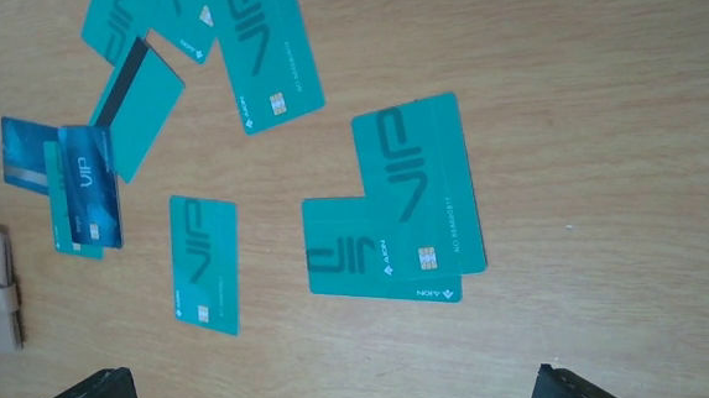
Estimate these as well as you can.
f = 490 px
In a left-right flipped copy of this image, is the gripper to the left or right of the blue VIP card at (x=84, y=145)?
left

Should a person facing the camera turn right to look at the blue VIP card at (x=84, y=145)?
yes

